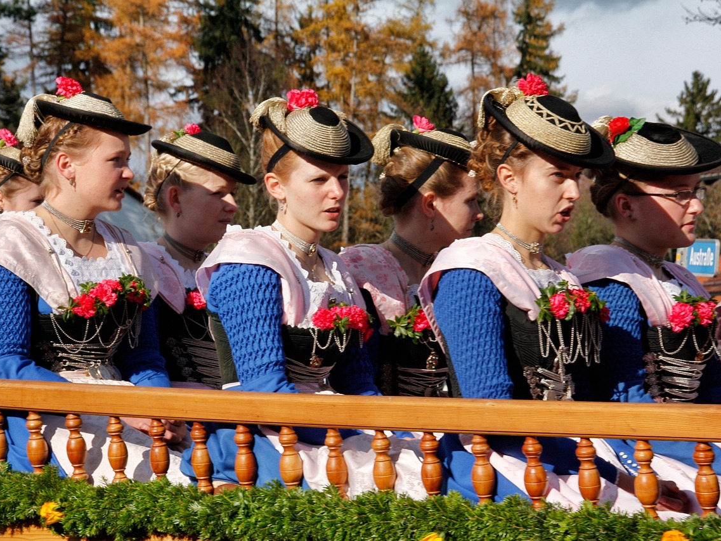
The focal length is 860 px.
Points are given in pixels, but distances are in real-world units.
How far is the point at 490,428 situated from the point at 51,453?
1.51 meters

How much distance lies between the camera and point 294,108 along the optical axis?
338cm

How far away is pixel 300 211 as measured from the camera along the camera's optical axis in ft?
10.5

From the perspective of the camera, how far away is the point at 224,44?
1110 inches

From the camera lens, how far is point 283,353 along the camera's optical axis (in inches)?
113

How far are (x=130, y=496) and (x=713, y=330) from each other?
7.61ft

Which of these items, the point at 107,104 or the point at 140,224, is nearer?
the point at 107,104

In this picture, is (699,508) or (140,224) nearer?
(699,508)

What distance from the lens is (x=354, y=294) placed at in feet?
11.2

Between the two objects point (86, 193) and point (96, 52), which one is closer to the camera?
point (86, 193)

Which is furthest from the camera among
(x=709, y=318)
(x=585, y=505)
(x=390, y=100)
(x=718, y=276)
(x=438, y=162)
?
(x=390, y=100)

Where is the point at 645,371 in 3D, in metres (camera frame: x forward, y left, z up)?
(3.34, -1.11, -0.39)

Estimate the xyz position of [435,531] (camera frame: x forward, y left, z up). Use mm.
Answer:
(2302, -202, -700)

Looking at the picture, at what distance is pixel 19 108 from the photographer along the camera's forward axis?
83.1 ft

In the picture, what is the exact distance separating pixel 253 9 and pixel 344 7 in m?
3.83

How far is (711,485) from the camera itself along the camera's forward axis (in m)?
2.26

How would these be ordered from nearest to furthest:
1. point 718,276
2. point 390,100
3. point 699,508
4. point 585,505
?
point 585,505 < point 699,508 < point 718,276 < point 390,100

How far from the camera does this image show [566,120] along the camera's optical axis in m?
2.97

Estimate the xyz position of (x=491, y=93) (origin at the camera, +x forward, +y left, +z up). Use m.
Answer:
(3.11, -0.48, 0.64)

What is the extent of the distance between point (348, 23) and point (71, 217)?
23.9 metres

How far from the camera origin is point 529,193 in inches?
118

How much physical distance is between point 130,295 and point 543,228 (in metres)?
1.61

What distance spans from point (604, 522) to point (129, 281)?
6.76 ft
